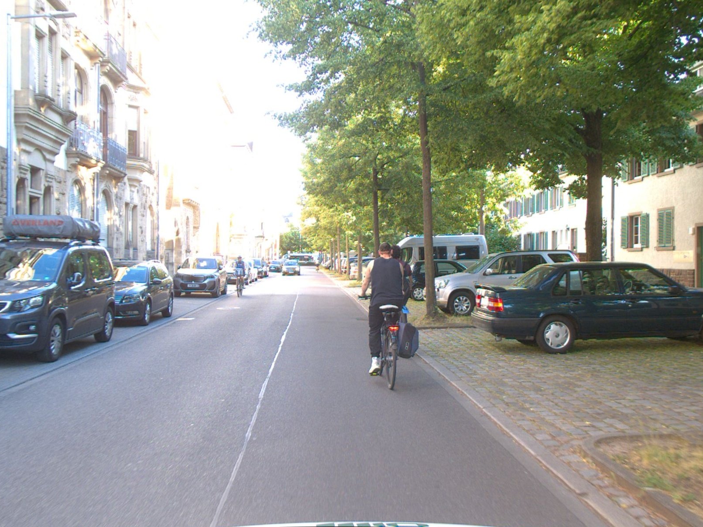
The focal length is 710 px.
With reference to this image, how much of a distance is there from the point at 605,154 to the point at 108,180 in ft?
57.9

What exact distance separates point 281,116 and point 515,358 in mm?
9865

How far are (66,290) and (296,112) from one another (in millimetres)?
8885

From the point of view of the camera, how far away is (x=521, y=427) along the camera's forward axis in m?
6.75

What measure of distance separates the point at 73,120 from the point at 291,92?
9.40 meters

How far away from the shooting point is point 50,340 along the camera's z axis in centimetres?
1045

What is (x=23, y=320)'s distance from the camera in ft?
33.1

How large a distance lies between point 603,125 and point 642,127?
8.61m

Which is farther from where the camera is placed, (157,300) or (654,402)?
(157,300)

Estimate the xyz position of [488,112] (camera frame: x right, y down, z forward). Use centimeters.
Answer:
(327, -346, 1707)

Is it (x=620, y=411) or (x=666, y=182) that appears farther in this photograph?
(x=666, y=182)

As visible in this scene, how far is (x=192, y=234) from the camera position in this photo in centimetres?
4573

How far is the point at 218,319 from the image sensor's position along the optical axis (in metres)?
18.8

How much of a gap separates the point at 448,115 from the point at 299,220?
49034 millimetres

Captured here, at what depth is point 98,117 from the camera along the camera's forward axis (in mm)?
25081

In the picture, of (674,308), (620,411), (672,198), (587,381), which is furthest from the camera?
(672,198)

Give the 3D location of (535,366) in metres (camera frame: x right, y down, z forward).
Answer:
(2.65, 1.41, 10.29)

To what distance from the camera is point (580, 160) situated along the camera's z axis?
2243 centimetres

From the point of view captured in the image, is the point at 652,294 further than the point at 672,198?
No

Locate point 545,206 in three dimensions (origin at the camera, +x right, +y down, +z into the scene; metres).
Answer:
(13.45, -3.75, 49.43)

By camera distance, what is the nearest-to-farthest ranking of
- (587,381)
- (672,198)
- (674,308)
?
(587,381)
(674,308)
(672,198)

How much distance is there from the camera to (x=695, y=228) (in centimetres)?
2589

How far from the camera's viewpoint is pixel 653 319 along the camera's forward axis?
11.7m
